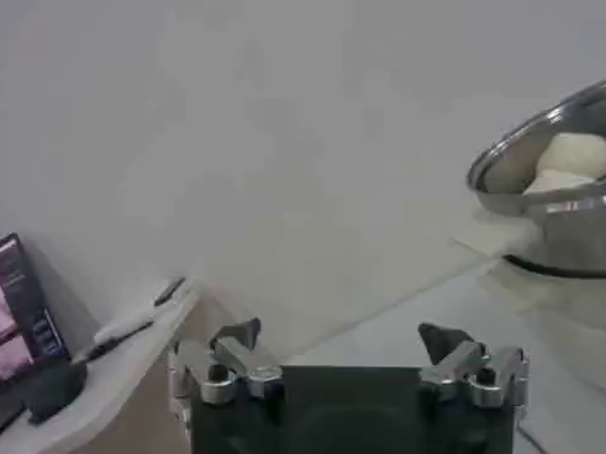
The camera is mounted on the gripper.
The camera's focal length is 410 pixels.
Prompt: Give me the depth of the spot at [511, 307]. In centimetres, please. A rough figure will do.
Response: 34 cm

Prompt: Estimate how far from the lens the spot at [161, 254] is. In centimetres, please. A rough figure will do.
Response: 74 cm

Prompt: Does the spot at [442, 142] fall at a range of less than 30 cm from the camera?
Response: no

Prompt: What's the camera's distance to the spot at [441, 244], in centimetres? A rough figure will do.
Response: 70 cm

